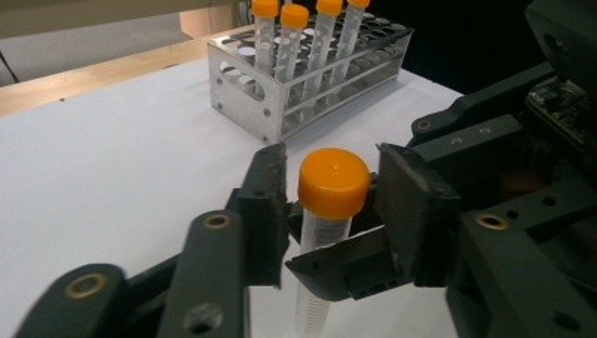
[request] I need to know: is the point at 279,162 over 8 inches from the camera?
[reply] No
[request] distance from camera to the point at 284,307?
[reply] Roughly 8.1 inches
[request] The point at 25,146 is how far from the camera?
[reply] Roughly 11.2 inches
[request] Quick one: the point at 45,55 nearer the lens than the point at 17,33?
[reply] No
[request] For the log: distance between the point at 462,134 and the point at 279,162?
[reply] Roughly 2.8 inches
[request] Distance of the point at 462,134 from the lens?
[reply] Roughly 4.7 inches
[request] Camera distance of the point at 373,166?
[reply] Roughly 12.4 inches
